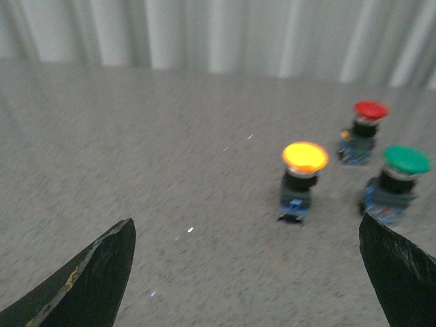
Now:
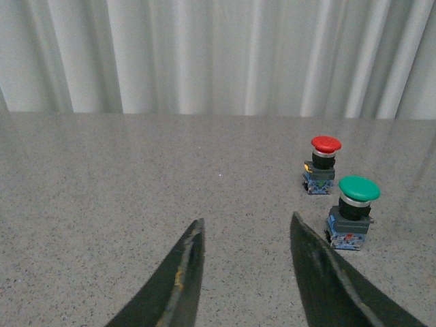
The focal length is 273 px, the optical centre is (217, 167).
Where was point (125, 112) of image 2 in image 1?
[154, 67]
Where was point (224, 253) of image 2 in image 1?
[250, 216]
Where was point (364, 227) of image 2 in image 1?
[404, 202]
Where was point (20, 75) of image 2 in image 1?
[51, 23]
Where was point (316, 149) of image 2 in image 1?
[359, 115]
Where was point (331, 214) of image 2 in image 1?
[368, 186]
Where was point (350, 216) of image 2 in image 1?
[390, 189]
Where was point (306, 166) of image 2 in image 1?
[343, 134]
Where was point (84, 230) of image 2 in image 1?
[112, 182]
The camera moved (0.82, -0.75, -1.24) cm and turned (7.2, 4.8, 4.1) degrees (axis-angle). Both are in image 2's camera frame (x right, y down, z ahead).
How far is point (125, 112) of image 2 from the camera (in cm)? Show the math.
Match in image 1: (154, 67)
Lens distortion: small
With the camera's turn undone = (154, 67) rotated by (-7.2, -4.8, -4.1) degrees = (126, 108)
Parallax in y = 108 − 112 = -4 px, too small to triangulate
Estimated depth ≈ 67.7 cm
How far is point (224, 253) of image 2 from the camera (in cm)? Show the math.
Match in image 1: (250, 216)
Lens distortion: small
With the camera's turn undone = (250, 216) rotated by (-7.2, -4.8, -4.1) degrees = (232, 250)
Parallax in x = 232 − 224 = 8 px, too small to triangulate
Estimated depth ≈ 28.8 cm
